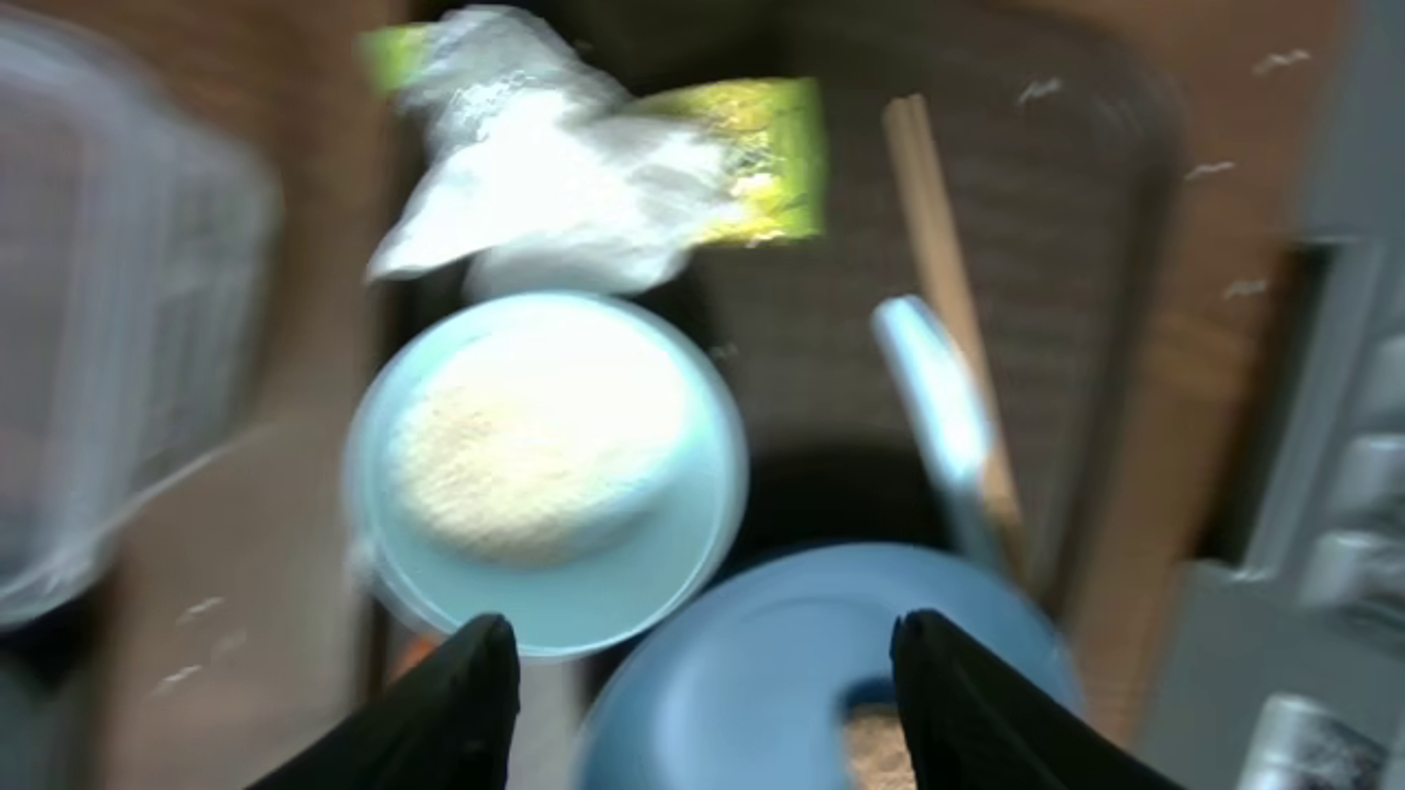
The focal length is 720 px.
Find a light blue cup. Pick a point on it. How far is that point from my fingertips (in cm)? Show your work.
Where the fingertips would meet: at (700, 648), depth ≈ 9.5 cm
Light blue cup: at (578, 604), depth ≈ 25.0 cm
Forward = object depth − fingertip depth = 25.0 − 9.5 = 15.5 cm
Right of the fingertips ≈ -4.4 cm
Down from the fingertips ≈ 3.9 cm
Total distance = √(forward² + right² + down²) = √(15.5² + (-4.4)² + 3.9²) = 16.6 cm
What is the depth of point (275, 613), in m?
0.27
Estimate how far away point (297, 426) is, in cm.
25.5
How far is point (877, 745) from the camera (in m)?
0.29
